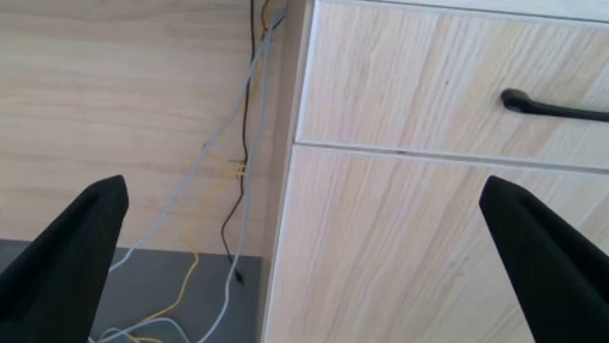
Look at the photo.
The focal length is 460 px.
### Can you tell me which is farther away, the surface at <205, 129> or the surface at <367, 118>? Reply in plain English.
The surface at <205, 129> is deeper.

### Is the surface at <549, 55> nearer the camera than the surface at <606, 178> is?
yep

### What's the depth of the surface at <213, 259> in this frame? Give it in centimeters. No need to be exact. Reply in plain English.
The surface at <213, 259> sits about 113 cm away.

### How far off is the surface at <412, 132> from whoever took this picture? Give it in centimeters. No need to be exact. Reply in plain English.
It's 40 cm away.

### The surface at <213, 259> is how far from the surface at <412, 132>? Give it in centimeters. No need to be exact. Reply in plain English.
approx 84 cm

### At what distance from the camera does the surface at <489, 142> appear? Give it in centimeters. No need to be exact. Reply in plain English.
41 cm from the camera.

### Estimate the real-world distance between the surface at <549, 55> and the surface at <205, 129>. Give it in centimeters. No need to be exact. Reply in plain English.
I get 64 cm.

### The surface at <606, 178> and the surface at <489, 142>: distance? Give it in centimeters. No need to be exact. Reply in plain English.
About 12 cm.

